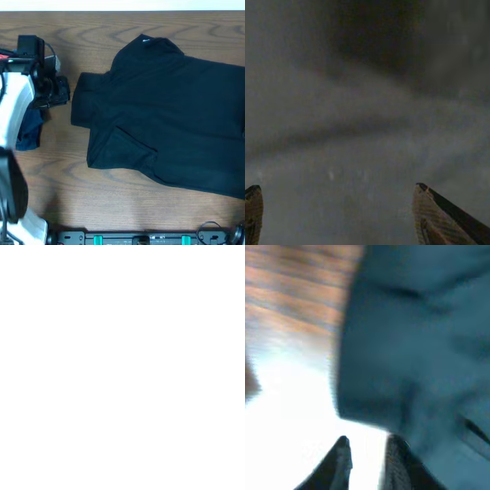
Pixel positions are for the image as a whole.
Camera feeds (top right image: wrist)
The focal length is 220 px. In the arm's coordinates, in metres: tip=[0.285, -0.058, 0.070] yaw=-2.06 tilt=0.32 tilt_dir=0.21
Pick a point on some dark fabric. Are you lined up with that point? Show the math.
Dark fabric: pixel (325, 101)
Spot straight below the gripper: (358, 147)
Error right in the image ≈ -0.027 m
Error up in the image ≈ 0.036 m
Image right, in the arm's axes = (cos(yaw), sin(yaw)) = (cos(-2.06), sin(-2.06)) = (-0.470, -0.883)
Image up, in the arm's axes = (-sin(yaw), cos(yaw)) = (0.883, -0.470)
Move = error right × image right + error up × image up = -0.027 × (-0.470, -0.883) + 0.036 × (0.883, -0.470) = (0.044, 0.007) m
Target = tip + move = (0.285, -0.058) + (0.044, 0.007) = (0.329, -0.051) m
Length of the move = √(0.044² + 0.007²) = 0.045 m
Lined up (within 0.02 m)? 0.045 ≥ 0.02, so no
